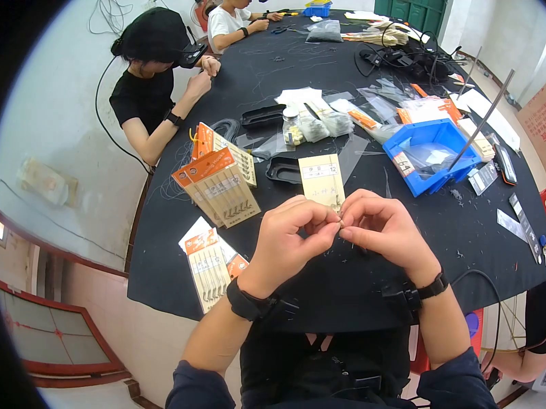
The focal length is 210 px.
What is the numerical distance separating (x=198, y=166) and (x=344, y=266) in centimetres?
26.8

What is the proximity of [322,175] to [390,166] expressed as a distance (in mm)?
152

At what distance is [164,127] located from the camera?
49.0cm

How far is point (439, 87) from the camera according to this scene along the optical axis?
46.9 cm

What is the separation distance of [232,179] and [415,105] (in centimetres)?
51.2

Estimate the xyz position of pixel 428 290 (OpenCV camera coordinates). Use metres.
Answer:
(0.193, 0.108, 0.195)

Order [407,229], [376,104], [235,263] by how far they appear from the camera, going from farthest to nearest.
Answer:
[376,104]
[235,263]
[407,229]

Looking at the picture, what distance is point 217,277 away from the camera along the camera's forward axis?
0.336m

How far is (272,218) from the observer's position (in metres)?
0.225

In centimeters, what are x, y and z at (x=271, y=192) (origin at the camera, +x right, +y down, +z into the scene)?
(-0.4, -2.2, 39.2)

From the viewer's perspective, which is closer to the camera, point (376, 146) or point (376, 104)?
point (376, 146)

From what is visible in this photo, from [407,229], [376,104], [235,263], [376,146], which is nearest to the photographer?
[407,229]

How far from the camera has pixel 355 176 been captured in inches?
14.77

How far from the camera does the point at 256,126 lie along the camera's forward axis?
0.474 m

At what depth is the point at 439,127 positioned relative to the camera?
319mm

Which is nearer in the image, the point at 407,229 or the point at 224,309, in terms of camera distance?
the point at 407,229

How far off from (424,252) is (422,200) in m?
0.173

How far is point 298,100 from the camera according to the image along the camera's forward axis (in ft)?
1.598

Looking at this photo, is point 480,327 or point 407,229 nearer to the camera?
point 407,229

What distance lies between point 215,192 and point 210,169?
4.3cm

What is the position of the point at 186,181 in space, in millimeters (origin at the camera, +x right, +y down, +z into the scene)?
(-128, -35, 292)

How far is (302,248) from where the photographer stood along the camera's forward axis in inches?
8.79

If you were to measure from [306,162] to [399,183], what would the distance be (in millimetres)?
187
